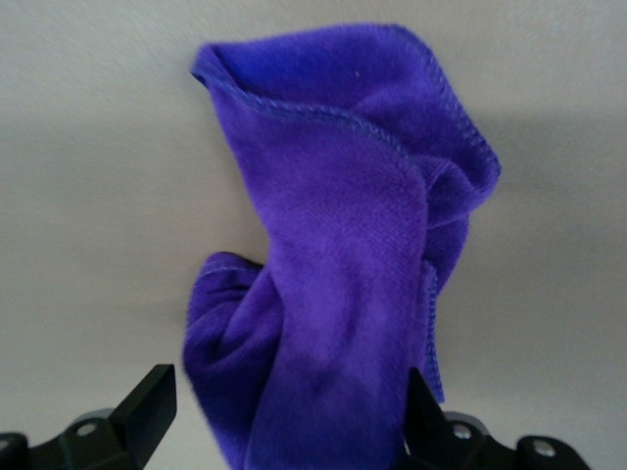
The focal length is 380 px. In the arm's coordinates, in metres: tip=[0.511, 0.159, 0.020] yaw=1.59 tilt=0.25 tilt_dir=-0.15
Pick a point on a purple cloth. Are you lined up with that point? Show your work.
Purple cloth: at (366, 165)
Going straight down, the gripper lands at: (290, 374)
Error right in the picture ≈ 0.029 m
Error up in the picture ≈ 0.091 m
Picture right, in the arm's axes = (cos(yaw), sin(yaw)) = (cos(1.59), sin(1.59)) = (-0.019, 1.000)
Picture up, in the arm's axes = (-sin(yaw), cos(yaw)) = (-1.000, -0.019)
Move = error right × picture right + error up × picture up = 0.029 × (-0.019, 1.000) + 0.091 × (-1.000, -0.019) = (-0.092, 0.027) m
Goal = tip + move = (0.511, 0.159) + (-0.092, 0.027) = (0.419, 0.186) m
Distance to move = √((-0.092)² + 0.027²) = 0.096 m
Lined up (within 0.02 m)? 0.096 ≥ 0.02, so no
